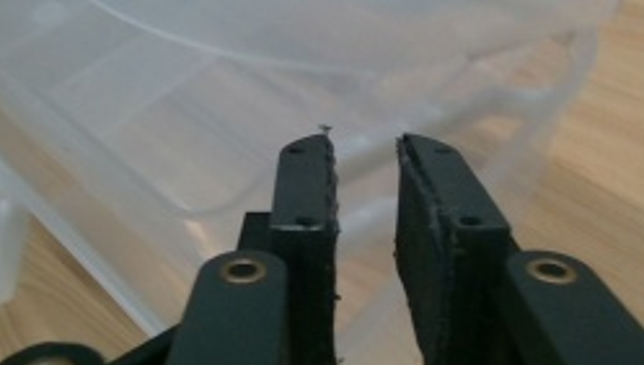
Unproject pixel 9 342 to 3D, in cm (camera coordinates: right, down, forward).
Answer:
(-14.1, 7.2, 25.6)

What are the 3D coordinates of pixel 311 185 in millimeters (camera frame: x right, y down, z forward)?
(-2, 0, 89)

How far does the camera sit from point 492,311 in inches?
3.08

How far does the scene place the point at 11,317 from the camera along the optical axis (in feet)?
0.865

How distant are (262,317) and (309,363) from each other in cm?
2.2

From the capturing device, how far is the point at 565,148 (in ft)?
0.979

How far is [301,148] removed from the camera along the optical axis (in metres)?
0.107

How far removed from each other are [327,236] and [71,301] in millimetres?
227

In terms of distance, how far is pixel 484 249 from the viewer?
0.250ft

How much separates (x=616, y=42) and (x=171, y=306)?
304 mm

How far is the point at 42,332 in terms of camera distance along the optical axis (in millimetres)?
257

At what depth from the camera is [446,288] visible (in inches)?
3.07

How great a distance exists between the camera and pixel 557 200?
27.9cm

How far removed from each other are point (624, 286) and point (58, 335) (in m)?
0.252

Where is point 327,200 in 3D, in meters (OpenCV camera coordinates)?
(0.001, 0.003, 0.086)

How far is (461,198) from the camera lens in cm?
8.3
